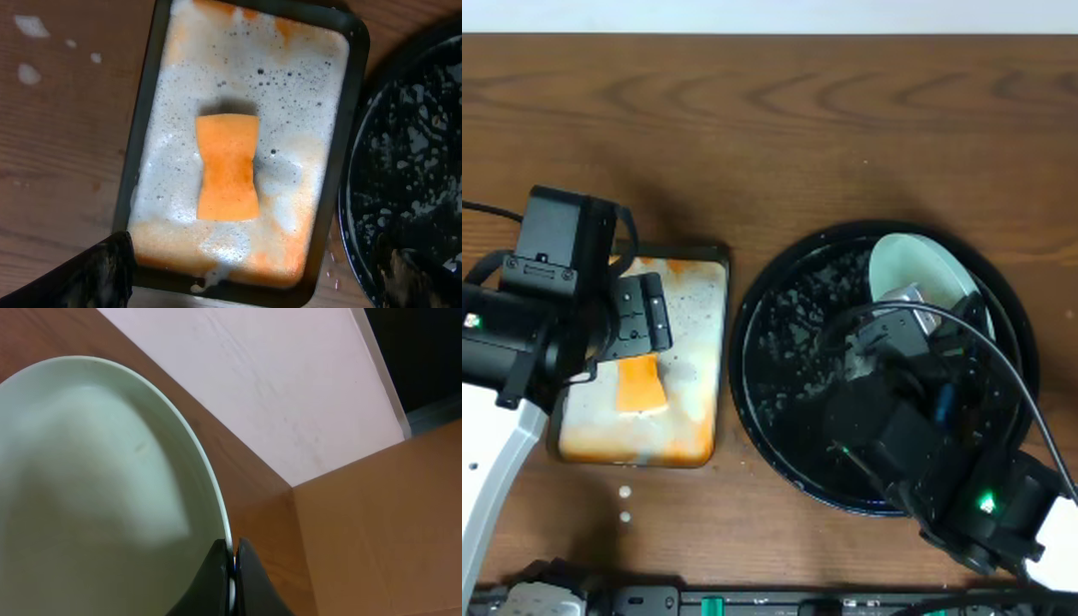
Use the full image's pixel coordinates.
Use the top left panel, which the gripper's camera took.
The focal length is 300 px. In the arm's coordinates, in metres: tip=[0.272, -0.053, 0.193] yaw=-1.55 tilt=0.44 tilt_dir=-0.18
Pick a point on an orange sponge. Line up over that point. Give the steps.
Orange sponge: pixel (228, 168)
Where the gripper would land: (233, 175)
Error right in the picture ≈ -0.005 m
Error up in the picture ≈ 0.006 m
Picture right, in the arm's axes = (cos(yaw), sin(yaw)) = (cos(-1.55), sin(-1.55)) = (0.021, -1.000)
Picture up, in the arm's axes = (-sin(yaw), cos(yaw)) = (1.000, 0.021)
Move = error right × picture right + error up × picture up = -0.005 × (0.021, -1.000) + 0.006 × (1.000, 0.021) = (0.006, 0.005) m
Goal = tip + move = (0.272, -0.053) + (0.006, 0.005) = (0.278, -0.048) m
Distance to move = √(0.006² + 0.005²) = 0.008 m
Lined up before the move (within 0.02 m)? 0.008 < 0.02, so yes
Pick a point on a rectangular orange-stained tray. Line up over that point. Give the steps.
Rectangular orange-stained tray: pixel (351, 114)
Where the gripper would land: (233, 175)
Error right in the picture ≈ 0.114 m
Error up in the picture ≈ 0.057 m
Picture right, in the arm's axes = (cos(yaw), sin(yaw)) = (cos(-1.55), sin(-1.55)) = (0.021, -1.000)
Picture up, in the arm's axes = (-sin(yaw), cos(yaw)) = (1.000, 0.021)
Move = error right × picture right + error up × picture up = 0.114 × (0.021, -1.000) + 0.057 × (1.000, 0.021) = (0.059, -0.113) m
Goal = tip + move = (0.272, -0.053) + (0.059, -0.113) = (0.331, -0.166) m
Distance to move = √(0.059² + (-0.113)²) = 0.127 m
Lined up before the move (within 0.02 m)? 0.127 ≥ 0.02, so no
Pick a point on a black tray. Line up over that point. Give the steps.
Black tray: pixel (443, 161)
Where the gripper would land: (233, 175)
Error right in the picture ≈ 0.217 m
Error up in the picture ≈ 0.010 m
Picture right, in the arm's axes = (cos(yaw), sin(yaw)) = (cos(-1.55), sin(-1.55)) = (0.021, -1.000)
Picture up, in the arm's axes = (-sin(yaw), cos(yaw)) = (1.000, 0.021)
Move = error right × picture right + error up × picture up = 0.217 × (0.021, -1.000) + 0.010 × (1.000, 0.021) = (0.015, -0.217) m
Goal = tip + move = (0.272, -0.053) + (0.015, -0.217) = (0.287, -0.270) m
Distance to move = √(0.015² + (-0.217)²) = 0.218 m
Lined up before the move (within 0.02 m)? 0.218 ≥ 0.02, so no
